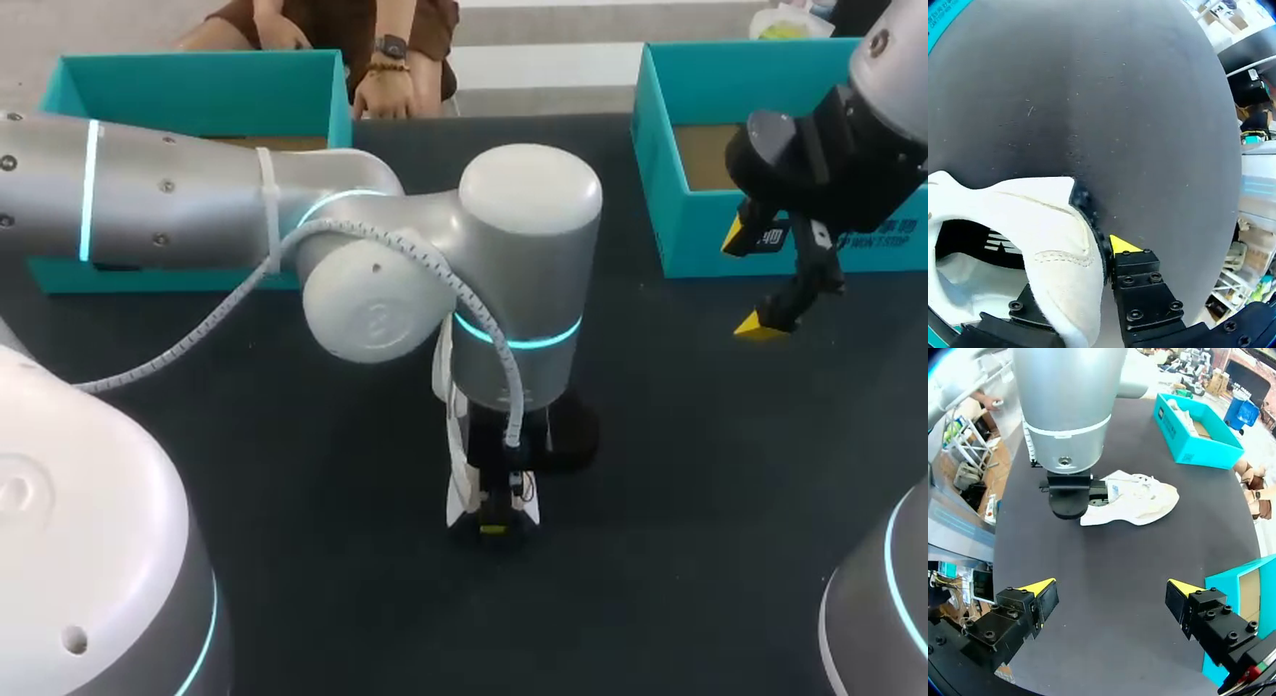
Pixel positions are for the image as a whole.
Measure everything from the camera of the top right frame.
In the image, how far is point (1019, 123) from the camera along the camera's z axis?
0.423 feet

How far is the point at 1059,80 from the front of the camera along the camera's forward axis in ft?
0.44

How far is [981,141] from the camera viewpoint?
0.395 feet

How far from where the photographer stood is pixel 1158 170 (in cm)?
16.1

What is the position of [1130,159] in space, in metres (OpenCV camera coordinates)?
(0.029, -0.015, 0.154)

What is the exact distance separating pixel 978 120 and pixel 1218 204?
0.34 metres

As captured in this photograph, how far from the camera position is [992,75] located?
11.7cm

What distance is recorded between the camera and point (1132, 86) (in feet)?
0.50

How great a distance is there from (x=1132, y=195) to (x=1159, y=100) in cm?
11.6

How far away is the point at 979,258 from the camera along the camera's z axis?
7.9cm

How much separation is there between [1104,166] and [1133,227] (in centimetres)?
7.3

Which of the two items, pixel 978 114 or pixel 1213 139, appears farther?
pixel 1213 139

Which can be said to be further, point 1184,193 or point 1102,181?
point 1184,193

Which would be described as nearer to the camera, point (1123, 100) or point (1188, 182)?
point (1123, 100)

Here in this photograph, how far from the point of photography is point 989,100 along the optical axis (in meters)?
0.12

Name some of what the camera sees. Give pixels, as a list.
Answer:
- white shoe [997,218]

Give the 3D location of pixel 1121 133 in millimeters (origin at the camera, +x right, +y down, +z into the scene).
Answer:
(19, -41, 150)

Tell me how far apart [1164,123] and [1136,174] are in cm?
7.0
